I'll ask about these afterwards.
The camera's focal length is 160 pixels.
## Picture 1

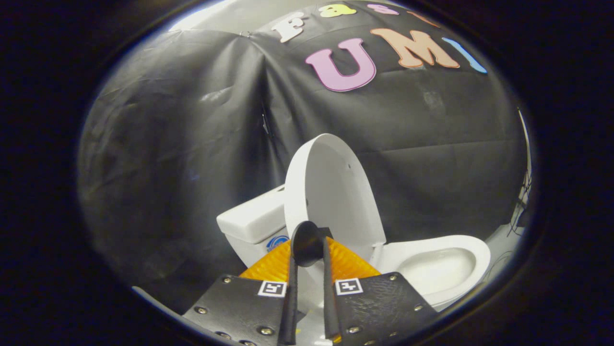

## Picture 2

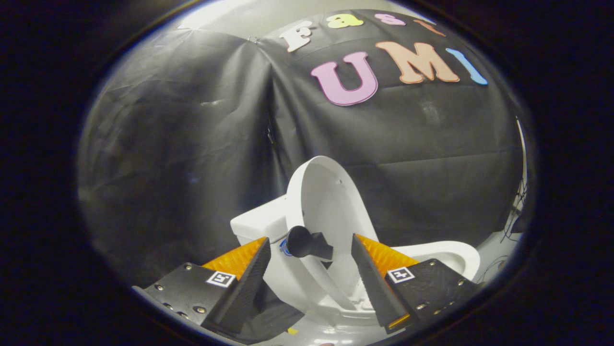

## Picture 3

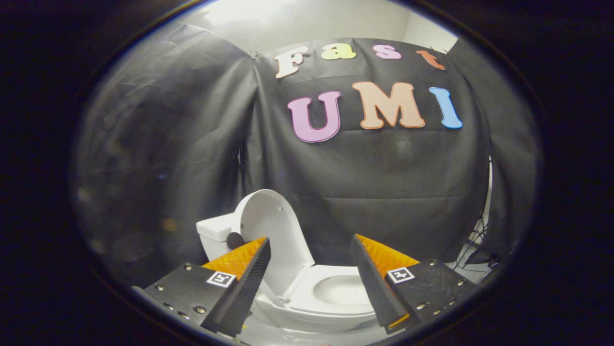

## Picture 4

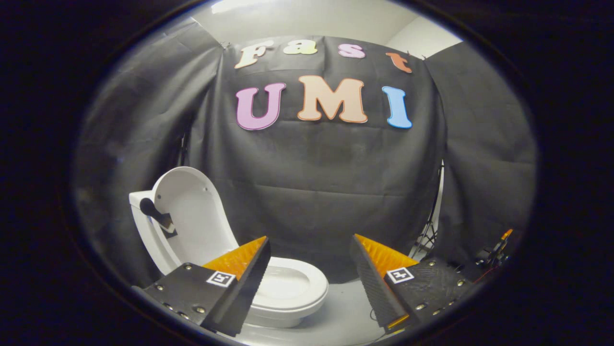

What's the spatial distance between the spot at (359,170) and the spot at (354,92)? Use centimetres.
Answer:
about 50.3 centimetres
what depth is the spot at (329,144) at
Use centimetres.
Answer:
about 77.0 centimetres
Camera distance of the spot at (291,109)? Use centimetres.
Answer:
about 77.4 centimetres
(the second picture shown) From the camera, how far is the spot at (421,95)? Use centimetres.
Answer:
about 47.8 centimetres
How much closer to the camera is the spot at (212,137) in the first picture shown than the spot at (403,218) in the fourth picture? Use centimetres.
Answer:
13.9 centimetres
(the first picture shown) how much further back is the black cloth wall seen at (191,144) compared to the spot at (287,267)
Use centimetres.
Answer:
about 48.7 centimetres
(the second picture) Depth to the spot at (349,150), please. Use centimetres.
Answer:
about 74.8 centimetres
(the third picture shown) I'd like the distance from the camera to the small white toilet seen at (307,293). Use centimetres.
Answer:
about 42.9 centimetres
